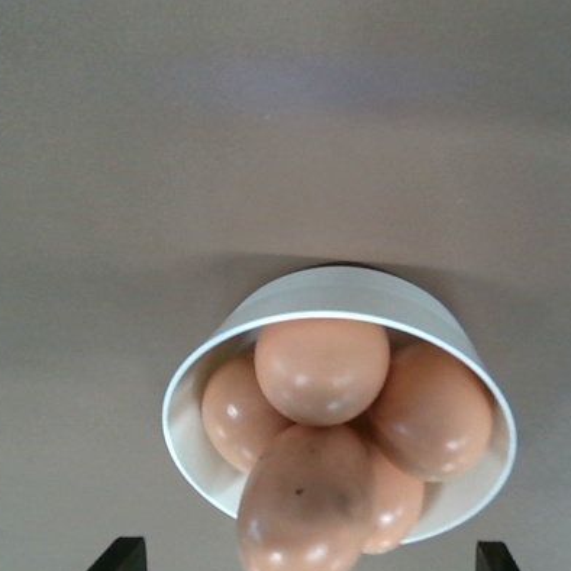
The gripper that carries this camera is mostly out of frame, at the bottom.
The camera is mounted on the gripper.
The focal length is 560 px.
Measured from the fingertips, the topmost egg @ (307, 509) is 0.018 m away.
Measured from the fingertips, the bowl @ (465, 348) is 0.076 m away.
